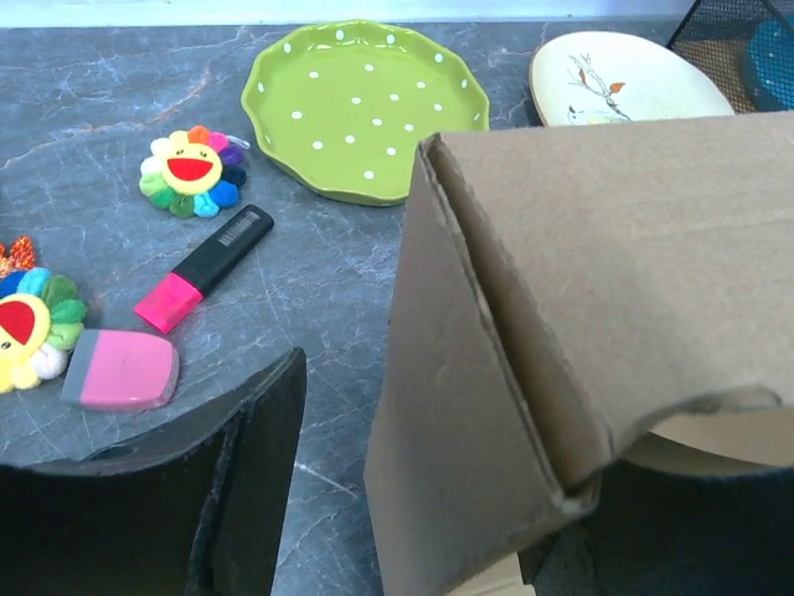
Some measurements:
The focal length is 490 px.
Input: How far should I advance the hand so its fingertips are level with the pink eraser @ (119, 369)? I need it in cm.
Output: 6.0
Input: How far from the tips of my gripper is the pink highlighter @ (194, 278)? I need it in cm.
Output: 20.3
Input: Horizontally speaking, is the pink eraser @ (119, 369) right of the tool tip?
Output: No
